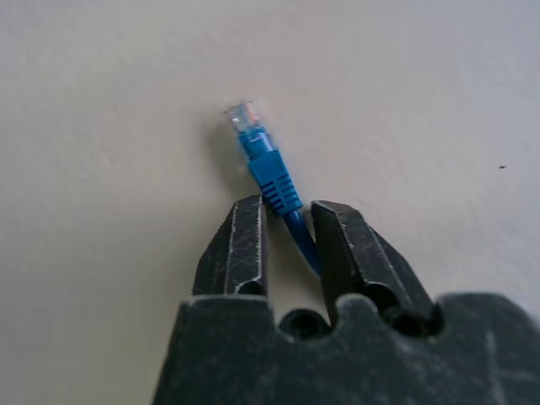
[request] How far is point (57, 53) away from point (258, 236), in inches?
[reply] Close to 4.0 in.
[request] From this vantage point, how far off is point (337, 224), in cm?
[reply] Estimated at 9.3 cm.
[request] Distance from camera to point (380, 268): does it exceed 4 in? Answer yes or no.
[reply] No.
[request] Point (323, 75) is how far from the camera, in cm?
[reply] Approximately 11.5 cm.
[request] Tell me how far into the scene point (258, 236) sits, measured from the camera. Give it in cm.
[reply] Point (258, 236) sits about 8.2 cm away.
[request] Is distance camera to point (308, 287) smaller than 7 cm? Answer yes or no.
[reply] No.
